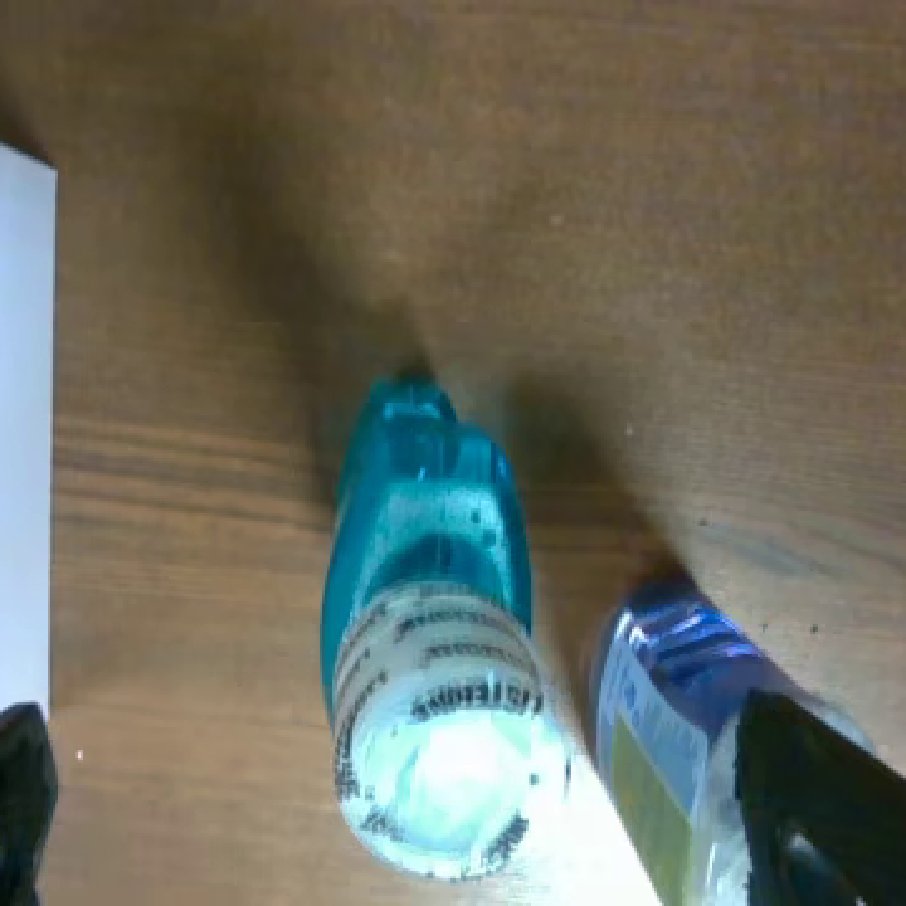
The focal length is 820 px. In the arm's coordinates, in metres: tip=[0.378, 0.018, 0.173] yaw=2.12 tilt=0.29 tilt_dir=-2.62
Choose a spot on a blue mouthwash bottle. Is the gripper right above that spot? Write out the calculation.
Blue mouthwash bottle: at (451, 746)
Going straight down, the gripper lands at: (361, 707)
Gap right in the image ≈ 0.012 m
Gap up in the image ≈ -0.004 m
Image right, in the arm's axes = (cos(yaw), sin(yaw)) = (cos(2.12), sin(2.12)) = (-0.522, 0.853)
Image up, in the arm's axes = (-sin(yaw), cos(yaw)) = (-0.853, -0.522)
Move = gap right × image right + gap up × image up = 0.012 × (-0.522, 0.853) + (-0.004) × (-0.853, -0.522) = (-0.003, 0.012) m
Goal = tip + move = (0.378, 0.018) + (-0.003, 0.012) = (0.375, 0.030) m
Length of the move = √((-0.003)² + 0.012²) = 0.012 m
Lined up (within 0.02 m)? 0.012 < 0.02, so yes
